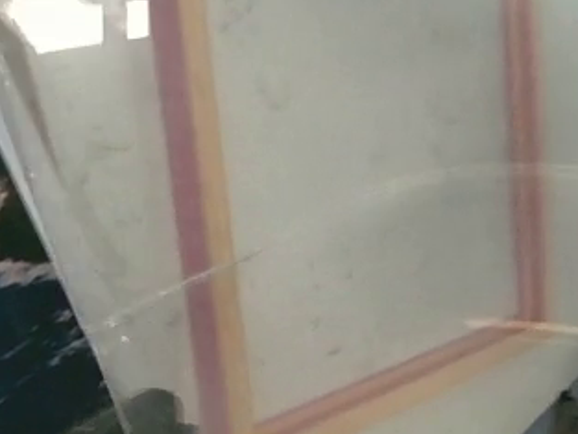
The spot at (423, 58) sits 52.7 cm from the camera.
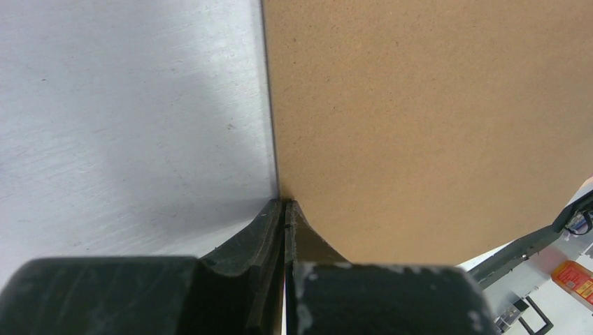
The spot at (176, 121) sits 10.2 cm from the camera.
